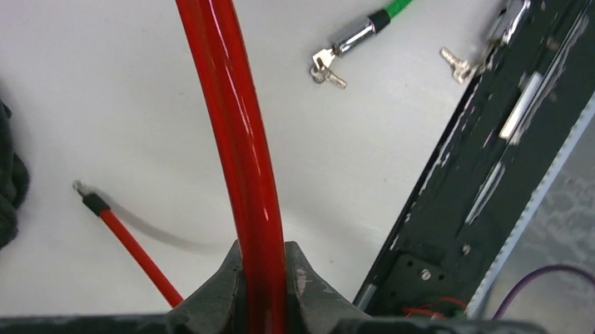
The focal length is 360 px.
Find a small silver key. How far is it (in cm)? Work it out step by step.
Position in the image: (463, 68)
Endpoints: (442, 56), (471, 78)
Apparent span = sqrt((471 - 442)^2 + (78 - 56)^2) = 36 px
True span: about 3.8 cm
Depth = focal length * true span / apparent span = 360 * 3.8 / 36 = 38.0 cm
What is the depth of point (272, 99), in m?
0.375
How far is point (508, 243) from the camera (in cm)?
40.0
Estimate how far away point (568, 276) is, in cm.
40.8
